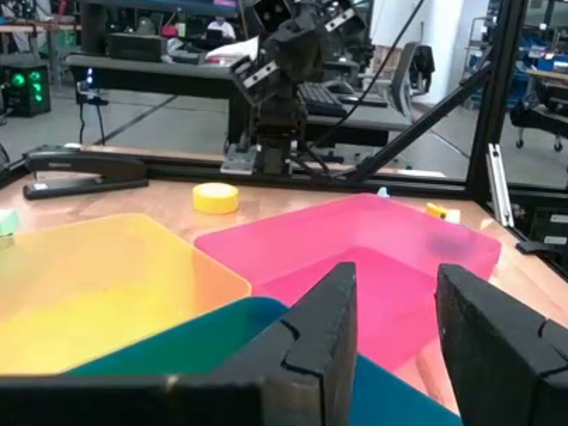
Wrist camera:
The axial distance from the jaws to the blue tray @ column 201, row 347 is 14cm.
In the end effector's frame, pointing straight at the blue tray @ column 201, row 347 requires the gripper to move down.
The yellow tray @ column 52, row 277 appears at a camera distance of 39cm.
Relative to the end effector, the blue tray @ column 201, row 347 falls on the left.
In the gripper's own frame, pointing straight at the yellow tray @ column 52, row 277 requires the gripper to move down.
